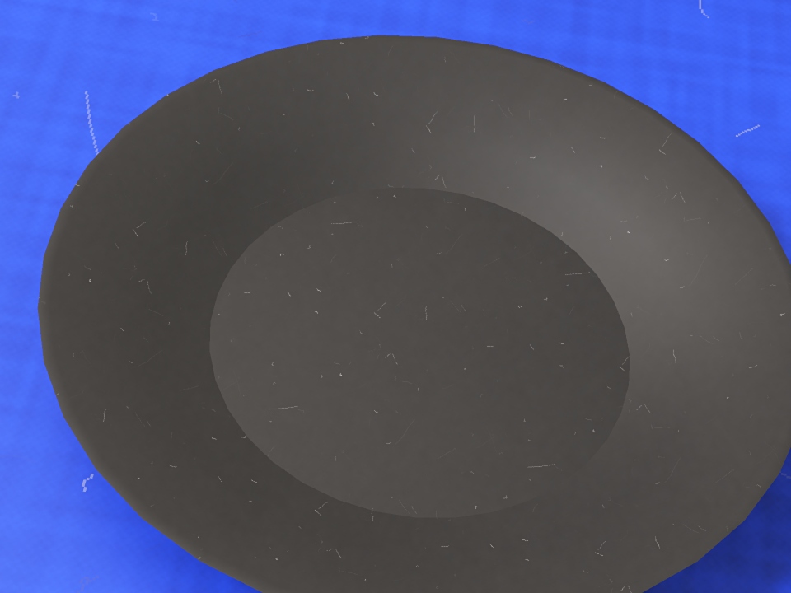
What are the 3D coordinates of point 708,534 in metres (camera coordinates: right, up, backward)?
(0.072, -0.055, -0.380)

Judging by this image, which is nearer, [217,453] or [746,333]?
[217,453]

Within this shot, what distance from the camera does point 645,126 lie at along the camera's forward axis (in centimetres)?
47.0

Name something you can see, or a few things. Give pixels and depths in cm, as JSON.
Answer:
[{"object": "plate", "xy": [420, 325], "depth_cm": 44.0}]

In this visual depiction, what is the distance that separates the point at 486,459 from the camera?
0.414 m

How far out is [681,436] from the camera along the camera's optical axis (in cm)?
41.4

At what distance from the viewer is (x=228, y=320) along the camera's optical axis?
1.428 ft

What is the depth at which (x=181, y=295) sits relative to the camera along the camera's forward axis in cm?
43.5

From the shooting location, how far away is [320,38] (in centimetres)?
51.8

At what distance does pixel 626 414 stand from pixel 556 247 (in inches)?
2.35

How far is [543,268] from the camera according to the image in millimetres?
457

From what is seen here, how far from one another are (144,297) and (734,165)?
7.30 inches

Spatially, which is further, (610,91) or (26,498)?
(610,91)

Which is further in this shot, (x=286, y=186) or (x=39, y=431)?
(x=286, y=186)

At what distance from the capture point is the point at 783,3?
54.9 centimetres

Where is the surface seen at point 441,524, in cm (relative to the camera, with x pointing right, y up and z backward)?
(1.1, -5.5, -39.9)

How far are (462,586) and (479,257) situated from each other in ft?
0.375

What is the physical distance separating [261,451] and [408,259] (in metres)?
0.077
